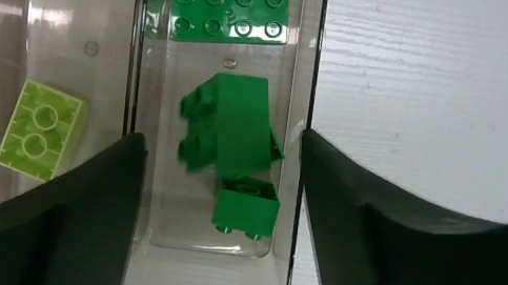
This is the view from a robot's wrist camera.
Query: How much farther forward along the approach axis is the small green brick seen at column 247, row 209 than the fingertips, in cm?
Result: 0.5cm
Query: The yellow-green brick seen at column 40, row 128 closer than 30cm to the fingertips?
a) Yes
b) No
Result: a)
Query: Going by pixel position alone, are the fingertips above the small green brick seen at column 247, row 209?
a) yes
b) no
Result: a)
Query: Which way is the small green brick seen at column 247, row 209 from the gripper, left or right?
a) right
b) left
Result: a)
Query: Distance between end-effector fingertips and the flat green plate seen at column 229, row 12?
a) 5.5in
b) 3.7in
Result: b)
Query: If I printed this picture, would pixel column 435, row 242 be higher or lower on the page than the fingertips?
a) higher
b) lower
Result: b)
